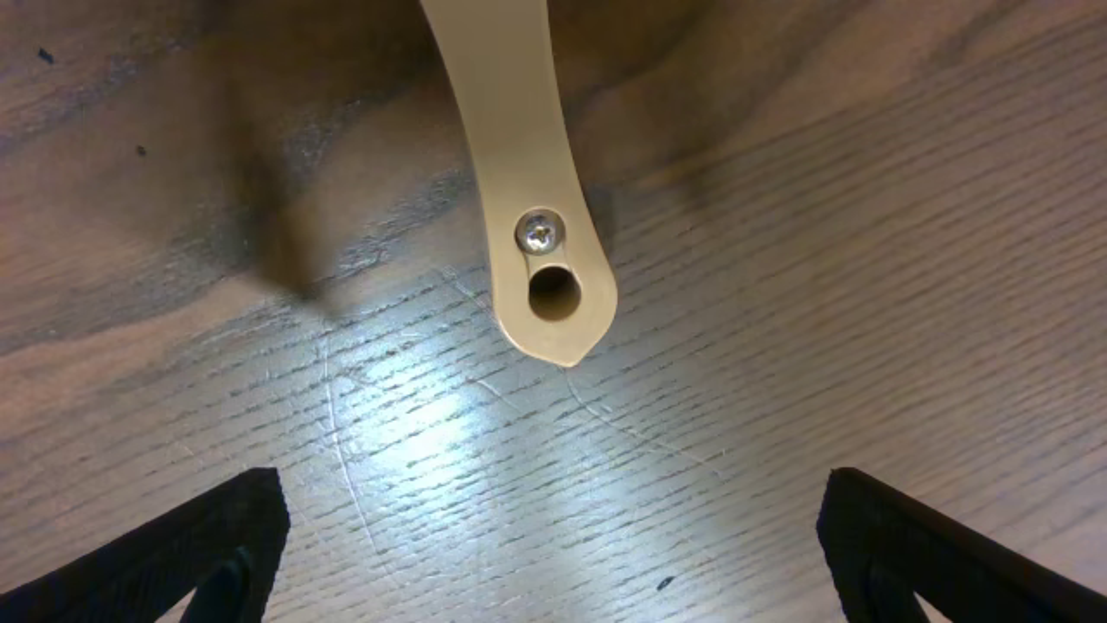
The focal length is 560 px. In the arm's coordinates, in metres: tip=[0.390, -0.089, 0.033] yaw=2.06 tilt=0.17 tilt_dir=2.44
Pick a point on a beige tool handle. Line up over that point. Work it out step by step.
Beige tool handle: at (556, 295)
Spot straight below the gripper: (519, 389)
Offset right in the picture ≈ 0.007 m
Offset up in the picture ≈ 0.028 m
Picture right, in the arm's axes = (cos(yaw), sin(yaw)) = (cos(2.06), sin(2.06)) = (-0.470, 0.883)
Picture up, in the arm's axes = (-sin(yaw), cos(yaw)) = (-0.883, -0.470)
Move = offset right × picture right + offset up × picture up = 0.007 × (-0.470, 0.883) + 0.028 × (-0.883, -0.470) = (-0.028, -0.007) m
Target = tip + move = (0.390, -0.089) + (-0.028, -0.007) = (0.362, -0.096) m
Distance to move = √((-0.028)² + (-0.007)²) = 0.029 m
Lined up before the move (within 0.02 m)? 0.029 ≥ 0.02, so no
